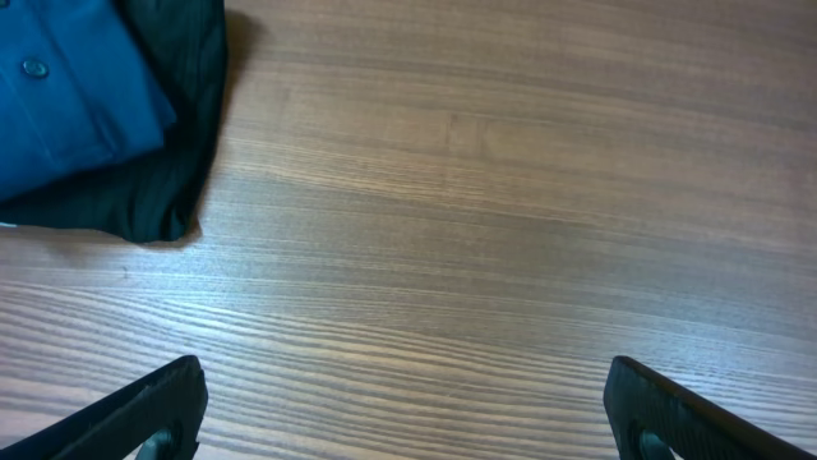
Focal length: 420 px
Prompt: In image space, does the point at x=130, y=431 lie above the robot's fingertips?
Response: no

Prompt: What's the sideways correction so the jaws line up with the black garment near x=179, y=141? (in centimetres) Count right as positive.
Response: -19.5

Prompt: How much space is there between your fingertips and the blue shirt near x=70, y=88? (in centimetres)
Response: 32.6

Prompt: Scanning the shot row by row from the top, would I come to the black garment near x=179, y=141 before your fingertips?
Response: yes

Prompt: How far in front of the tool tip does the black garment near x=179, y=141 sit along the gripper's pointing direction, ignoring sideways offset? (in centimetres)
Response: 27.5

